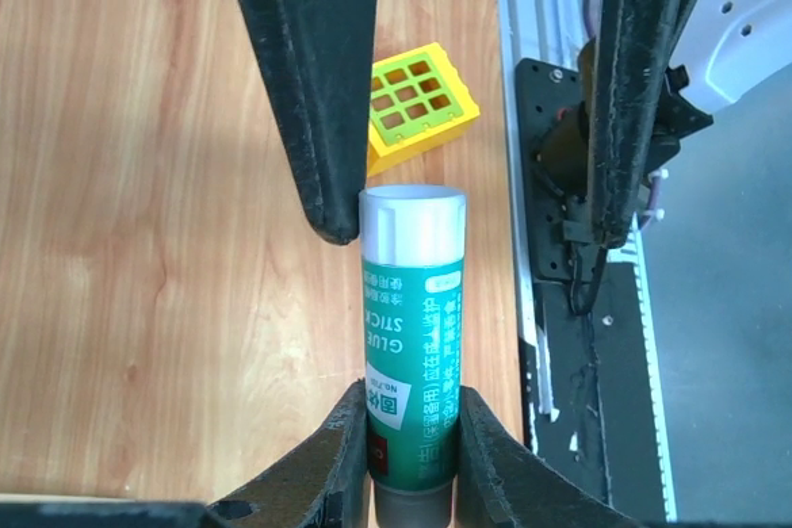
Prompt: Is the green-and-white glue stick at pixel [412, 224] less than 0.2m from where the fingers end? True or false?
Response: true

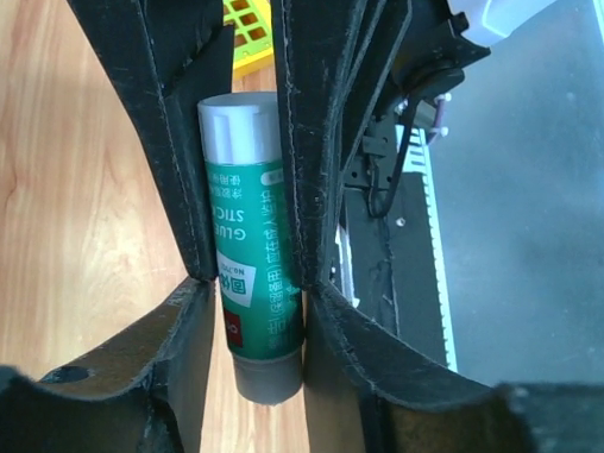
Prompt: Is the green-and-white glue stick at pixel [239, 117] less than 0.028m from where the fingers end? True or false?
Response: false

